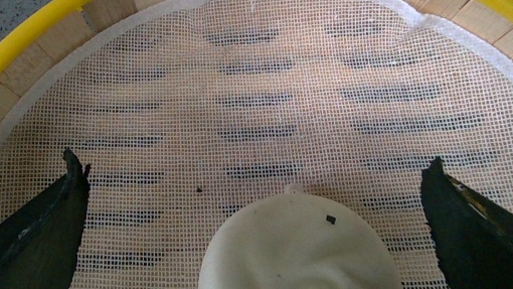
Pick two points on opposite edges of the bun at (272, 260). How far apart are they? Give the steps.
True size: about 5.1 cm
Endpoints: (203, 260), (392, 260)
Size in the image = 392 - 203 = 189 px
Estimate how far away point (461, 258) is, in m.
0.085
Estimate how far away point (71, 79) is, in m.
0.141
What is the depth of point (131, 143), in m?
0.143
